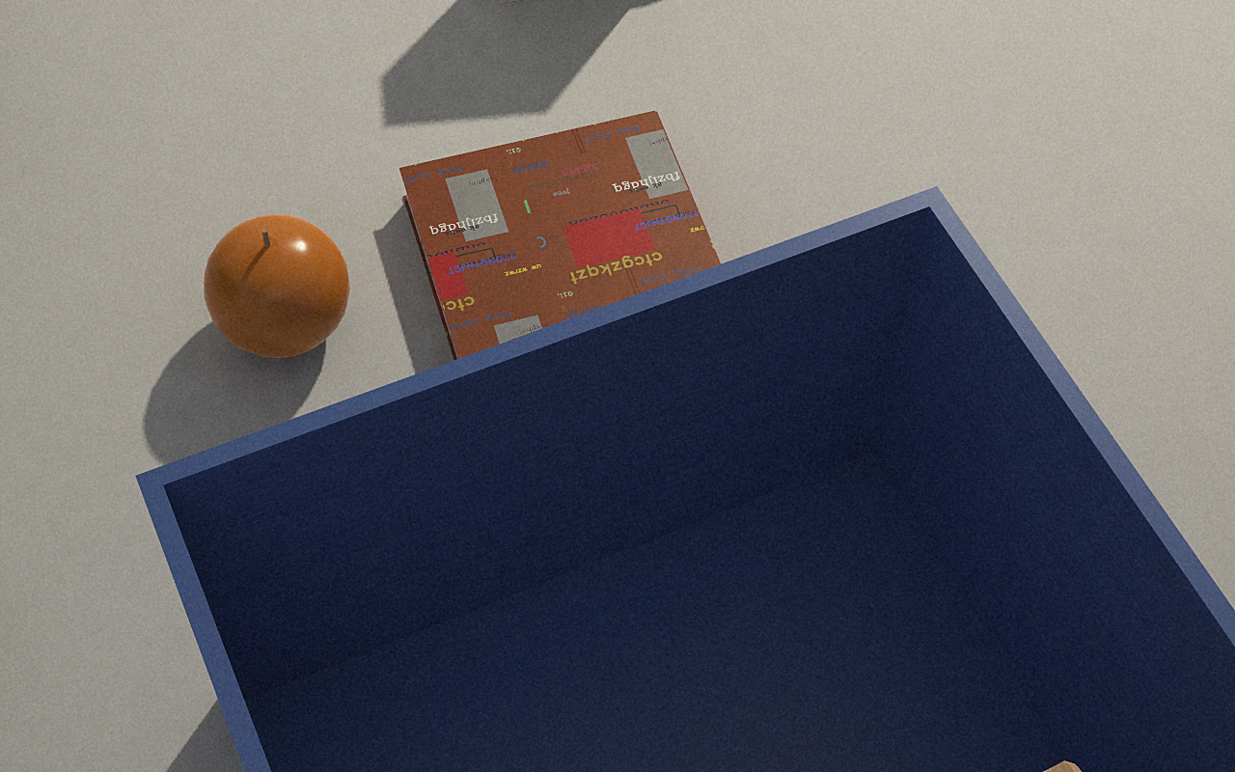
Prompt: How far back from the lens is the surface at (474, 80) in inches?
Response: 37.9

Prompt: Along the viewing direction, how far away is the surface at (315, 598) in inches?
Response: 28.9

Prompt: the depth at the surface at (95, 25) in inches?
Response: 38.6

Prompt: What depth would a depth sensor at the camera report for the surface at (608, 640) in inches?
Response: 31.1

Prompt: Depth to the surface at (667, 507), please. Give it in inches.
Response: 31.4

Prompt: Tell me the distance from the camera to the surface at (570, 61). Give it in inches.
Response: 38.2

